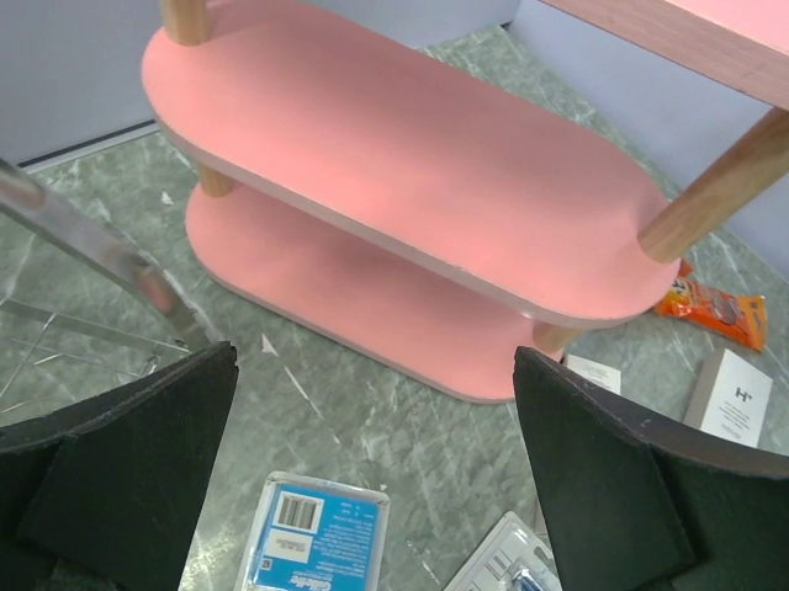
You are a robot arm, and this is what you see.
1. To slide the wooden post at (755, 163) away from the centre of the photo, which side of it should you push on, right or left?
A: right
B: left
B: left
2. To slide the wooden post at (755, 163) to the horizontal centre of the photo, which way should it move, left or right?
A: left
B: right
A: left
